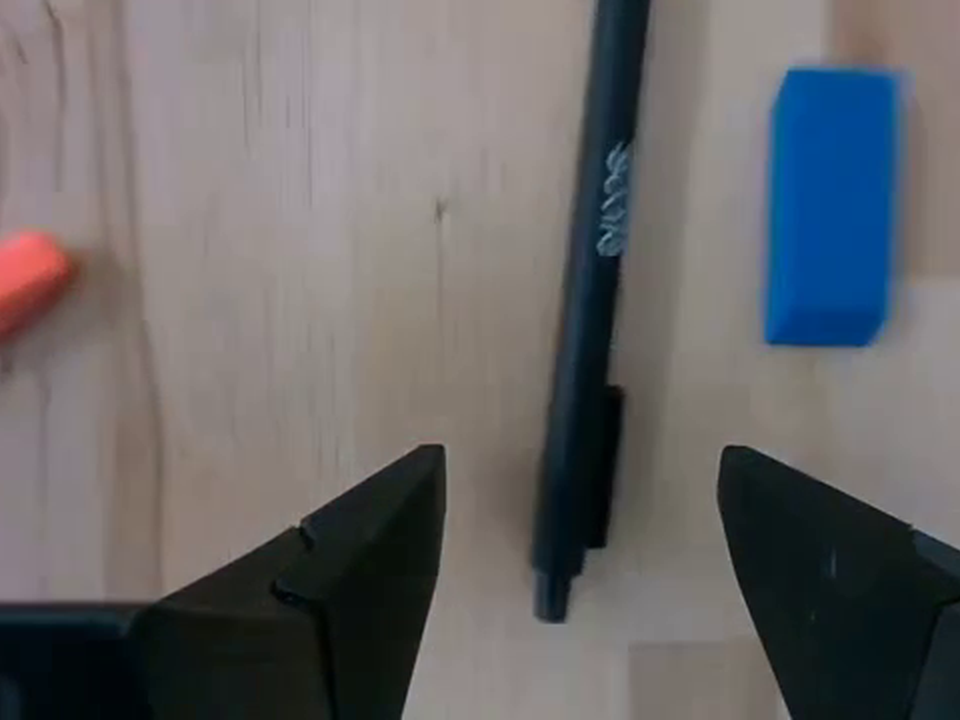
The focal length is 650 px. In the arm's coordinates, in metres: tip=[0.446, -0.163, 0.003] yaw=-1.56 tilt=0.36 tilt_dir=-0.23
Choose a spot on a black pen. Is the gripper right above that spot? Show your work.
Black pen: at (583, 437)
Going straight down, the gripper lands at: (590, 473)
Error right in the picture ~ -0.002 m
Error up in the picture ~ 0.007 m
Picture right, in the arm's axes = (cos(yaw), sin(yaw)) = (cos(-1.56), sin(-1.56)) = (0.011, -1.000)
Picture up, in the arm's axes = (-sin(yaw), cos(yaw)) = (1.000, 0.011)
Move = error right * picture right + error up * picture up = -0.002 * (0.011, -1.000) + 0.007 * (1.000, 0.011) = (0.007, 0.002) m
Target = tip + move = (0.446, -0.163) + (0.007, 0.002) = (0.453, -0.161) m
Distance to move = sqrt(0.007**2 + 0.002**2) = 0.007 m
Lined up (within 0.02 m)? 0.007 < 0.02, so yes
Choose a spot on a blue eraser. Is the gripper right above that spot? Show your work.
Blue eraser: at (837, 113)
Going straight down, the gripper lands at: (590, 473)
Error right in the picture ~ 0.047 m
Error up in the picture ~ 0.066 m
Picture right, in the arm's axes = (cos(yaw), sin(yaw)) = (cos(-1.56), sin(-1.56)) = (0.011, -1.000)
Picture up, in the arm's axes = (-sin(yaw), cos(yaw)) = (1.000, 0.011)
Move = error right * picture right + error up * picture up = 0.047 * (0.011, -1.000) + 0.066 * (1.000, 0.011) = (0.067, -0.046) m
Target = tip + move = (0.446, -0.163) + (0.067, -0.046) = (0.513, -0.209) m
Distance to move = sqrt(0.067**2 + (-0.046)**2) = 0.081 m
Lined up (within 0.02 m)? 0.081 >= 0.02, so no
